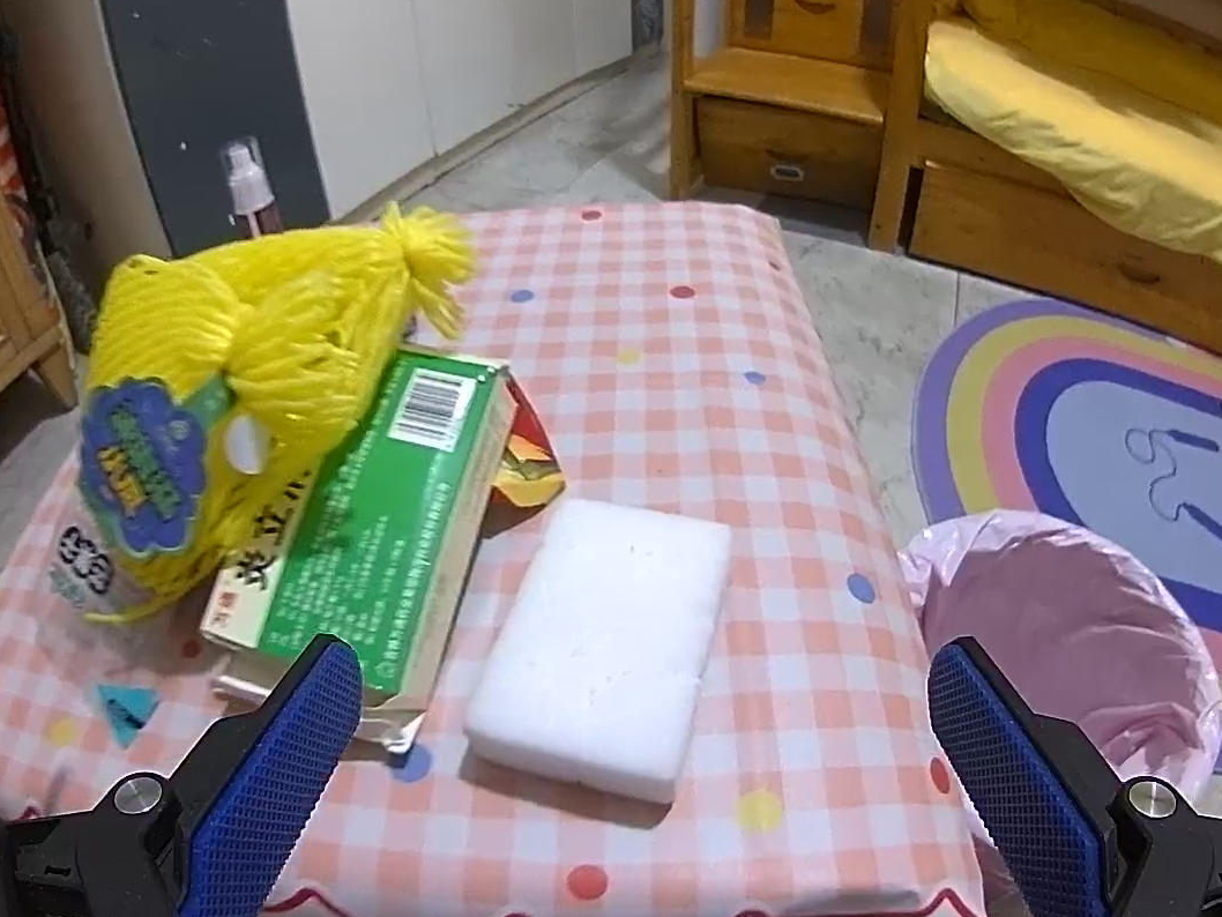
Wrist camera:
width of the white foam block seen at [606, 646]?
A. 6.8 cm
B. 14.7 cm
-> A
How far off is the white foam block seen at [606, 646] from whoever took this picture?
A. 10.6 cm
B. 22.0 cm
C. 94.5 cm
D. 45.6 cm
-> B
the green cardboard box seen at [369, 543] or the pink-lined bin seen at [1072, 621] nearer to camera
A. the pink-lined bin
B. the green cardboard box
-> B
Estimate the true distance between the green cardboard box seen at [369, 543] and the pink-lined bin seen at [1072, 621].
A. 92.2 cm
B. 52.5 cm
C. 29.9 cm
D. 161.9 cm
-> B
